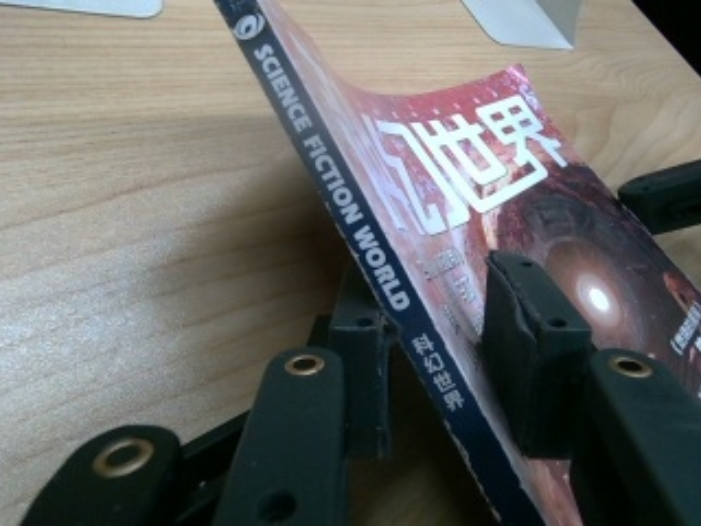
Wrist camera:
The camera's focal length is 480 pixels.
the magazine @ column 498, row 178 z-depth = 0.177 meters
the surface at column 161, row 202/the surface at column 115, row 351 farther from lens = the surface at column 161, row 202
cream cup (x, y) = not visible
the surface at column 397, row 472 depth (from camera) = 0.111 meters
